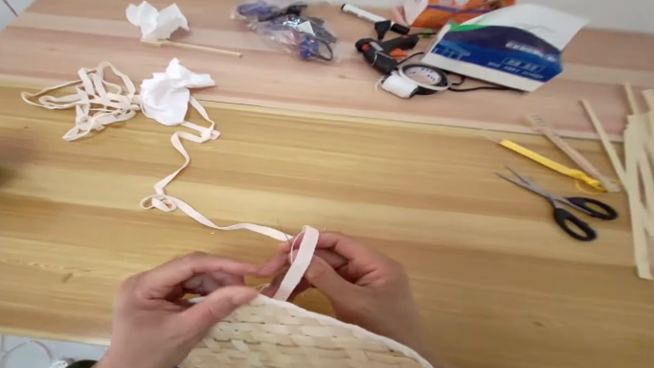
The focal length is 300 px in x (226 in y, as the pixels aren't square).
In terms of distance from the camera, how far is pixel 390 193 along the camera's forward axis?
1.326ft

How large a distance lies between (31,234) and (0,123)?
0.222 meters

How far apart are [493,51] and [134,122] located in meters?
0.544

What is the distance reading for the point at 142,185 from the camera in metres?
0.302

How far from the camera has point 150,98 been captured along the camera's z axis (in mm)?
363

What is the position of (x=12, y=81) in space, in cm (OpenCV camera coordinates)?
(-44.7, -19.9, 34.0)

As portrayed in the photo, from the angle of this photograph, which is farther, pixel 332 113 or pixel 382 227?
pixel 332 113

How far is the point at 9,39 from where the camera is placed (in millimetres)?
391

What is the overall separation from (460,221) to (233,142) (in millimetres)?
301

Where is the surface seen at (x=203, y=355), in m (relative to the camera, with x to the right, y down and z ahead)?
(-0.099, 0.188, 0.227)

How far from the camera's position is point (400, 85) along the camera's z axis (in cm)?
50.8

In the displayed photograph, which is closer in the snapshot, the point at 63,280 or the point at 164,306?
the point at 164,306

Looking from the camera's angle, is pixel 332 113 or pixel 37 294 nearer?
pixel 37 294

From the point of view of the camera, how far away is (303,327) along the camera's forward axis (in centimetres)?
17.8

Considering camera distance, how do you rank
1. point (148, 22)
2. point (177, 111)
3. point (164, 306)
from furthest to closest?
point (148, 22) → point (177, 111) → point (164, 306)

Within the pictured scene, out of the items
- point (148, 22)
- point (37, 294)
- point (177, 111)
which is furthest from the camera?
point (148, 22)

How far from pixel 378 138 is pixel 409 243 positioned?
195 millimetres

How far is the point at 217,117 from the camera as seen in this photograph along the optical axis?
1.326 ft

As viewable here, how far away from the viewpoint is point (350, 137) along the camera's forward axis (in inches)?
17.42

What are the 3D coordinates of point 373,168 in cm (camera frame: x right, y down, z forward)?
(5.6, -2.6, 42.3)

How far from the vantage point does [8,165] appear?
276mm

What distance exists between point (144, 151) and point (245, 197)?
146mm

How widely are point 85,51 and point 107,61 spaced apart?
51 millimetres
